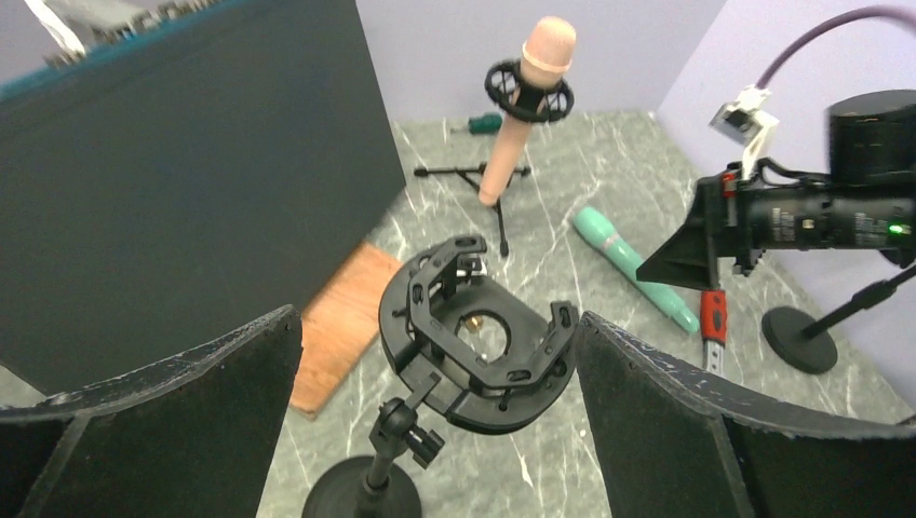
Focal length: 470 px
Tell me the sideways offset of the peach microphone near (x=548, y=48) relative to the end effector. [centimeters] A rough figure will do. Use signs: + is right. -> 9
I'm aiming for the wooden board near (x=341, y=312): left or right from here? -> left
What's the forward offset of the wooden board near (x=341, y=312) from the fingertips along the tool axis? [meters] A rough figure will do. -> 0.22
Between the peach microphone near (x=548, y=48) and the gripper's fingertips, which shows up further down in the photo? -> the gripper's fingertips
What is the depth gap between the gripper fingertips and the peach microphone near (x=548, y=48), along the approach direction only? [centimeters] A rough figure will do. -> 35
